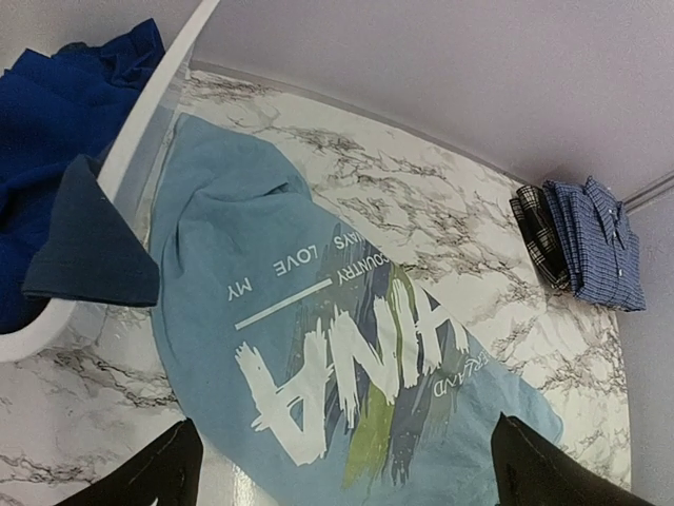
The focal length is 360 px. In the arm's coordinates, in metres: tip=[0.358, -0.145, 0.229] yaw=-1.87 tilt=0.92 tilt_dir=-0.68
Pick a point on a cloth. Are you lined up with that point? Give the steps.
Cloth: pixel (314, 363)
Where the gripper would land, going straight down: (233, 414)
Error right in the image ≈ 0.075 m
Error up in the image ≈ 0.051 m
Image right, in the arm's axes = (cos(yaw), sin(yaw)) = (cos(-1.87), sin(-1.87)) = (-0.295, -0.956)
Image up, in the arm's axes = (-sin(yaw), cos(yaw)) = (0.956, -0.295)
Move = error right · image right + error up · image up = 0.075 · (-0.295, -0.956) + 0.051 · (0.956, -0.295) = (0.027, -0.087) m
New position = tip + move = (0.358, -0.145) + (0.027, -0.087) = (0.385, -0.232) m
Length of the move = √(0.027² + (-0.087)²) = 0.091 m
Lined up (within 0.02 m)? 0.091 ≥ 0.02, so no
